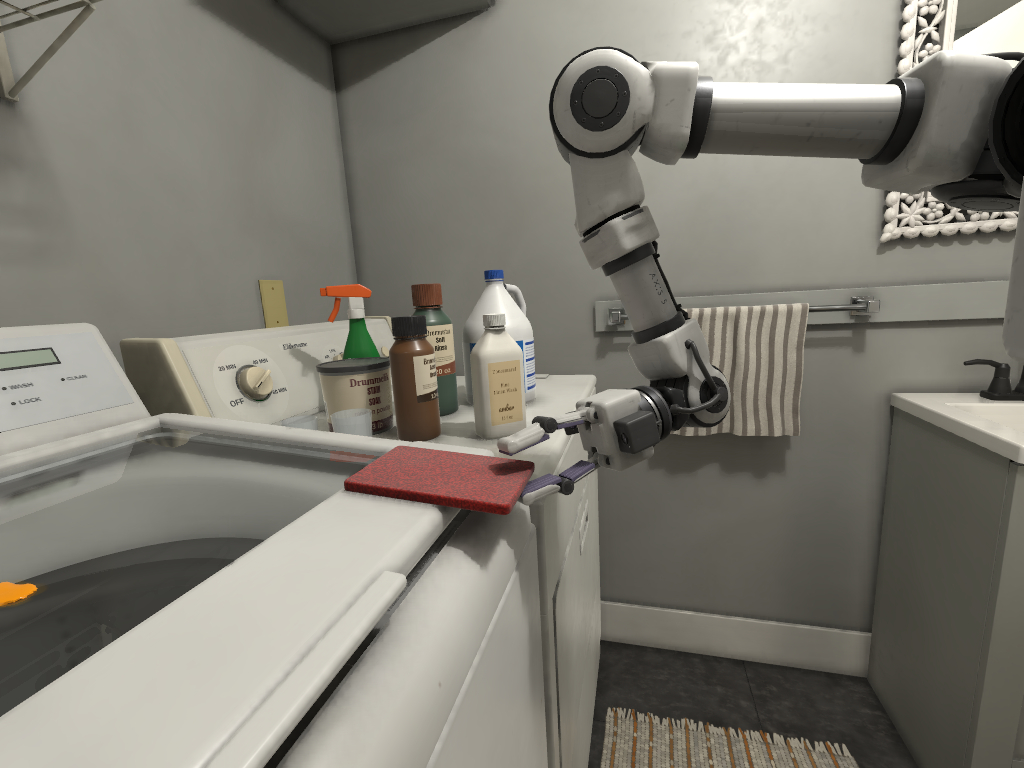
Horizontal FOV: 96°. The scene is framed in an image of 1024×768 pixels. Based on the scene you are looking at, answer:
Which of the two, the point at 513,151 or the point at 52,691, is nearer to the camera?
the point at 52,691

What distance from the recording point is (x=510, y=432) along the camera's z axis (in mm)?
743

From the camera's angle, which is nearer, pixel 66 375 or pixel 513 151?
pixel 66 375

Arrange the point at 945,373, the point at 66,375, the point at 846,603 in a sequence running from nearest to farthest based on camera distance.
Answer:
1. the point at 66,375
2. the point at 945,373
3. the point at 846,603

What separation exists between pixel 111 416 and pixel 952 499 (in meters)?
1.496

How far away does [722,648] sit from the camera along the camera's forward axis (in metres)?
1.413

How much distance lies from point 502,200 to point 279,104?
0.622 m

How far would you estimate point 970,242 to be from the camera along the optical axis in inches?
42.41

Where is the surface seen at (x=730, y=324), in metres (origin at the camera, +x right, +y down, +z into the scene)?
(0.558, -0.152, 1.176)

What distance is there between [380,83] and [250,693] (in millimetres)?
1581

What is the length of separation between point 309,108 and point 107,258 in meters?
0.758

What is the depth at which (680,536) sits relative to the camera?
139.4 centimetres

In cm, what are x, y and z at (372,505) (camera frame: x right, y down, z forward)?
(-11.3, 9.9, 37.3)

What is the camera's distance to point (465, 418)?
0.878 m

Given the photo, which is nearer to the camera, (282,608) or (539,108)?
(282,608)

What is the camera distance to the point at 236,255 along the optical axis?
1.060m

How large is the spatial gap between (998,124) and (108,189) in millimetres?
1183

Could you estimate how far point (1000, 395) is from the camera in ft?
3.413

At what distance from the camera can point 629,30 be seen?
117.5cm

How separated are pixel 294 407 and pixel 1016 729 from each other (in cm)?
151.5

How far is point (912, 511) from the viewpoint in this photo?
3.579ft

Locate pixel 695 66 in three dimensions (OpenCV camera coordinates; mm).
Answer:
(167, -289, 419)

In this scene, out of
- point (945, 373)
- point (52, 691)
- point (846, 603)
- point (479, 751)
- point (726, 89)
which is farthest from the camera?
point (846, 603)
